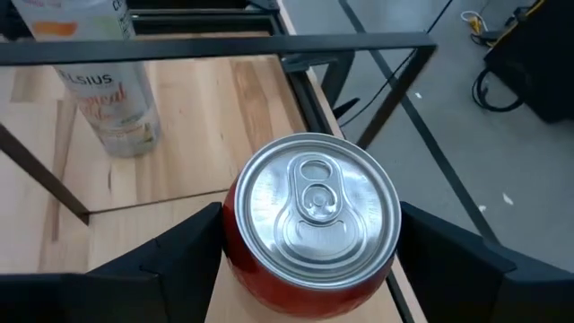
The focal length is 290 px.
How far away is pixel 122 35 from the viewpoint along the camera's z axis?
18.7cm

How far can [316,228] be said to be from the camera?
3.59 inches

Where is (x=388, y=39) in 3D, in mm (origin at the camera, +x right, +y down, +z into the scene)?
(51, -60, 142)

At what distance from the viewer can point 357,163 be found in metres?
0.106

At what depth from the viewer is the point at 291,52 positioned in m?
0.126

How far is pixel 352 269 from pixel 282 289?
2.2 centimetres

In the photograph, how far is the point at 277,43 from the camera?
12.5 cm

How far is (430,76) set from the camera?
1870 mm

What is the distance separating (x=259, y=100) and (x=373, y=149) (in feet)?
4.021

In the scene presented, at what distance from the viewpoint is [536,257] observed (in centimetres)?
130.5

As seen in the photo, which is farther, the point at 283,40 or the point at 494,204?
the point at 494,204

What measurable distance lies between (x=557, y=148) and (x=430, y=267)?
225.9 cm

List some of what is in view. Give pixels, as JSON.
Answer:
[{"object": "shelf board", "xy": [214, 301]}]

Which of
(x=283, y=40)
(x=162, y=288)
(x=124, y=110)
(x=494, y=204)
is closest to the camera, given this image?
(x=162, y=288)

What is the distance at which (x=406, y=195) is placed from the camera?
136.7 cm

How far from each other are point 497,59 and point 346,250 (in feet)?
7.817

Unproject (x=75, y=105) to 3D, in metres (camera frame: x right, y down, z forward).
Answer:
(-0.217, -0.059, 0.301)

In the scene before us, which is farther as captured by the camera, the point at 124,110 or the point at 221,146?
the point at 221,146
